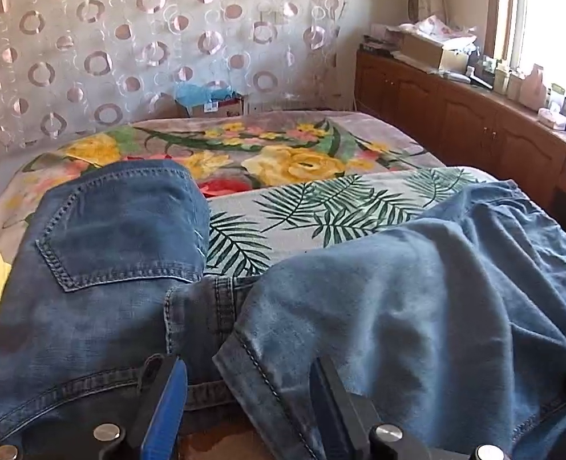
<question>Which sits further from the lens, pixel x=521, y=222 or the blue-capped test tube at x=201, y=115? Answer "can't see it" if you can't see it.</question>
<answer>can't see it</answer>
<question>Can you see whether the bed at x=313, y=200 or pixel x=92, y=444 is farther from the camera? Answer "can't see it" if you can't see it.</question>
<answer>The bed at x=313, y=200 is the farther one.</answer>
<question>Pixel x=243, y=451 — depth (meters)?</question>
<answer>About 0.132 m from the camera.</answer>
<question>Pixel x=467, y=198 is less than 0.18 m from camera, true?</question>
<answer>No</answer>
<question>Does the photo show a wooden cabinet?</question>
<answer>Yes</answer>
